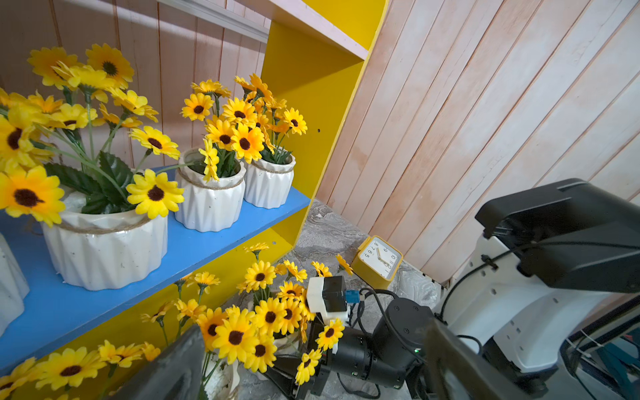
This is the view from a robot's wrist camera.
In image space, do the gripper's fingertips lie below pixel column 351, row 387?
No.

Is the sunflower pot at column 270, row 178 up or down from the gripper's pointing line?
down

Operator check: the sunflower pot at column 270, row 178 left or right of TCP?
left

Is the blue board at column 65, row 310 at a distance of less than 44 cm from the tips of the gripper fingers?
Yes.

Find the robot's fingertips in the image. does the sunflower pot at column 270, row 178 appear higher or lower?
Higher.

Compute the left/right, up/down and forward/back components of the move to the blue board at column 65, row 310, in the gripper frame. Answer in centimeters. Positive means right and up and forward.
-21.1, -7.2, 6.9

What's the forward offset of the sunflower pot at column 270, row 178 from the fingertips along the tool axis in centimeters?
27.6

